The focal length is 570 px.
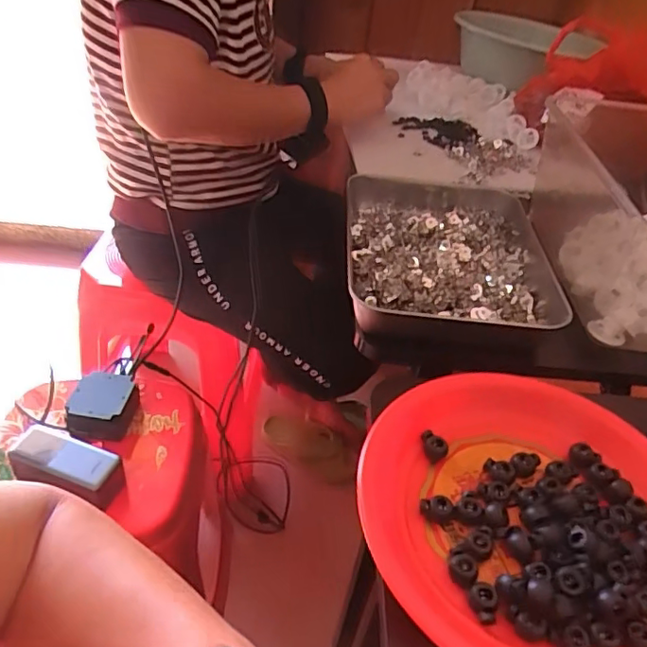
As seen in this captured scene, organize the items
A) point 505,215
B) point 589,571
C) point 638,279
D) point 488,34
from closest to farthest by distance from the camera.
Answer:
point 589,571 → point 638,279 → point 505,215 → point 488,34

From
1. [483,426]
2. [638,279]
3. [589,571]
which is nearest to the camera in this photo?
[589,571]

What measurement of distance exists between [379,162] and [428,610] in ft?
2.141

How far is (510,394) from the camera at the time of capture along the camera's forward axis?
1.472 feet

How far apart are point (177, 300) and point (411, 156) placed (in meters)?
0.419

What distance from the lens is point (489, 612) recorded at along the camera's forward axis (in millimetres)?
325

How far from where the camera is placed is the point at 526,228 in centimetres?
61.4

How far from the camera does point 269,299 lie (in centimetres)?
109.5

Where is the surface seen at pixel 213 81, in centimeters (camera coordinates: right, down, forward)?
(-12.5, -27.4, 64.9)

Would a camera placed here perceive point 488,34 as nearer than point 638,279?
No

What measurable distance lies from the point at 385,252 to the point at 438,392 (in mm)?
179

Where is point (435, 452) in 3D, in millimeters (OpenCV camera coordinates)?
(81, 93, 413)

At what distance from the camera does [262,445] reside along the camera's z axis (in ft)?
4.354

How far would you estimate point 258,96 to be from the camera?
68.4 centimetres

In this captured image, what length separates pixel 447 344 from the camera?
50.1 centimetres

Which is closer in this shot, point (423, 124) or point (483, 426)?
point (483, 426)

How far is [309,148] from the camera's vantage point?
77.3cm

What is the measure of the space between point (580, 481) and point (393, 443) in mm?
133

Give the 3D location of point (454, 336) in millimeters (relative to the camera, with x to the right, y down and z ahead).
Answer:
(113, 11, 494)

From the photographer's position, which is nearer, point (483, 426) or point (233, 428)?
point (483, 426)

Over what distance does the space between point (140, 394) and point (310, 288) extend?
1.314ft

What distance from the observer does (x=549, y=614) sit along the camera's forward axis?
12.72 inches

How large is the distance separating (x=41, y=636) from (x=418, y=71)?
1008mm
